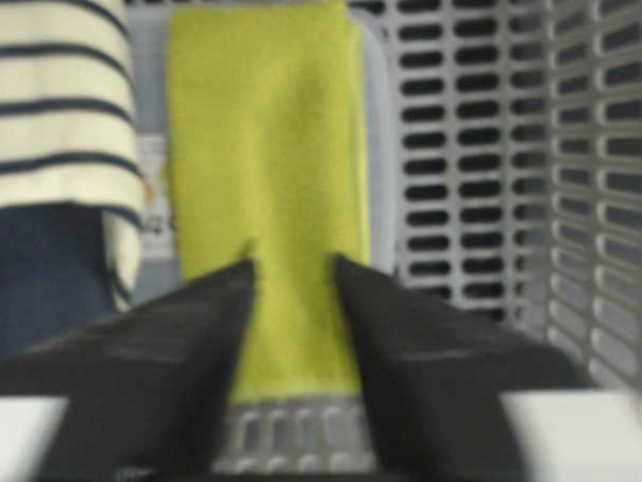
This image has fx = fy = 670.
**The slipper at (53, 108) — depth?
[A] 10.5 cm [B] 22.4 cm [C] 47.6 cm [D] 4.9 cm**
[B] 22.4 cm

**If I'm looking through this camera, how far away is the spot at (82, 92)?
[A] 46.4 cm [B] 22.7 cm**
[B] 22.7 cm

**the depth at the spot at (202, 228)?
[A] 39.0 cm [B] 26.6 cm**
[B] 26.6 cm

